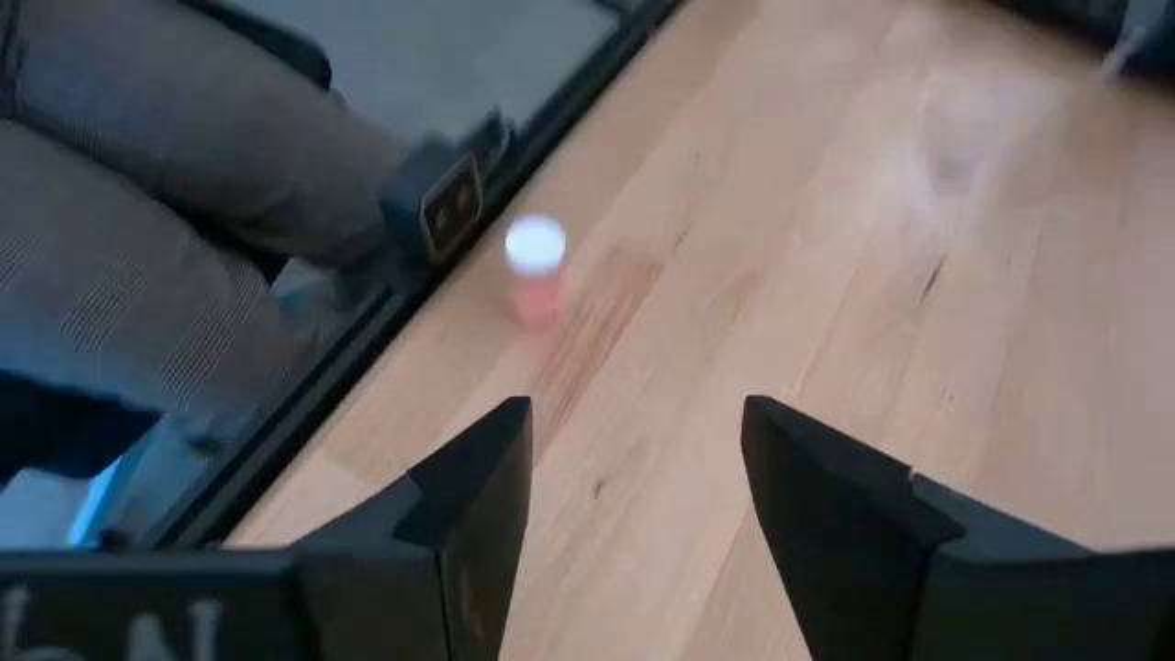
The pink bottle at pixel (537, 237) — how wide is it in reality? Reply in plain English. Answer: The pink bottle at pixel (537, 237) is roughly 2.1 centimetres across.
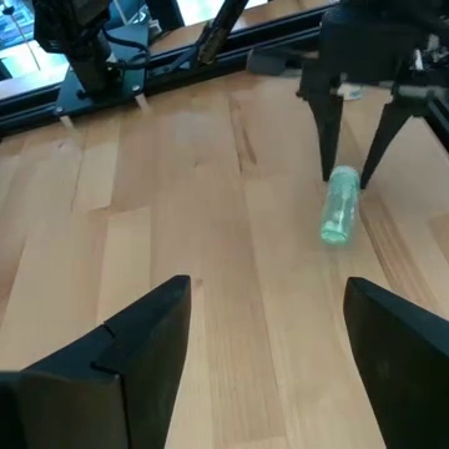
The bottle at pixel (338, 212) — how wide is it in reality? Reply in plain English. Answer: The bottle at pixel (338, 212) is roughly 2.6 centimetres across.
